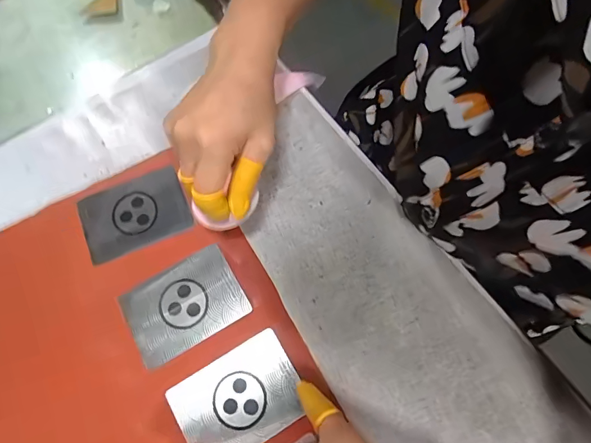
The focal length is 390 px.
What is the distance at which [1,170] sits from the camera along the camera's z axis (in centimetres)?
34.0

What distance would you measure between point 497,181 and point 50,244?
0.355 m

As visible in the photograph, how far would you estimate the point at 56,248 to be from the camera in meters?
0.345

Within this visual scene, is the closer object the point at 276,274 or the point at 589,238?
the point at 589,238

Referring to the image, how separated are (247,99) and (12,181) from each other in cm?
24.1

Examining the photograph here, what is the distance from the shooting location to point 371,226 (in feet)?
1.086

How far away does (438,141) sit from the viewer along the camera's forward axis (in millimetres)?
227

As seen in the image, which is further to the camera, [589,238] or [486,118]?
[486,118]

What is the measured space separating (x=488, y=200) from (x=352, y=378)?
159 mm

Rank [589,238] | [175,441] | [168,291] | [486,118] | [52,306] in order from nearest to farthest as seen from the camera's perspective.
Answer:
[589,238]
[486,118]
[175,441]
[168,291]
[52,306]

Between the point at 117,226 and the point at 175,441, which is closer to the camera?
the point at 175,441

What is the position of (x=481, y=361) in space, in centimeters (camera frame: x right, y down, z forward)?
(13.5, 10.2, 29.6)

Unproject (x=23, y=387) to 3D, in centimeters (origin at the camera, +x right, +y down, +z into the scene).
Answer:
(-23.5, 14.3, 32.8)

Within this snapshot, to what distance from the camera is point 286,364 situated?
0.283 metres

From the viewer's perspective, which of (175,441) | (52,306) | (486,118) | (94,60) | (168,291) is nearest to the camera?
(486,118)

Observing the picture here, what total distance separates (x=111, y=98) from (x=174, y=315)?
0.220 m

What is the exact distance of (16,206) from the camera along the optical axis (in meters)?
0.326

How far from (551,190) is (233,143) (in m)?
0.170

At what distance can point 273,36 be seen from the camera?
274 mm

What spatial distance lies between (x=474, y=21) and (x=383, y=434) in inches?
10.29

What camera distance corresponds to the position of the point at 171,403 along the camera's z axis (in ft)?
0.901

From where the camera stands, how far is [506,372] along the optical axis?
0.294m

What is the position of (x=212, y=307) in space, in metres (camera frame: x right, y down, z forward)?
(-0.064, 0.065, 0.297)
